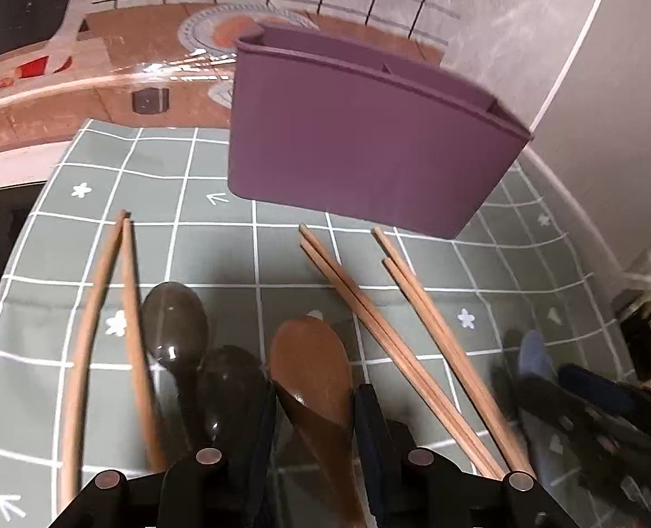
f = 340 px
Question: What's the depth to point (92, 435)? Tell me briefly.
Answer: Point (92, 435) sits 10.4 cm from the camera.

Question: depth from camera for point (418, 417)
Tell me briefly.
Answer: Point (418, 417) is at a depth of 14.9 cm.

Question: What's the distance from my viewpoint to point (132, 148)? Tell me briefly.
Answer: The camera is separated from point (132, 148) by 22.6 cm.

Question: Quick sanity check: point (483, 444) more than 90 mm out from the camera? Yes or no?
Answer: yes

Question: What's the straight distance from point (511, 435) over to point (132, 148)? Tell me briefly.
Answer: The direct distance between point (511, 435) and point (132, 148) works out to 32.3 cm.

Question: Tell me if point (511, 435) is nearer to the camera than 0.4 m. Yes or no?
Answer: yes

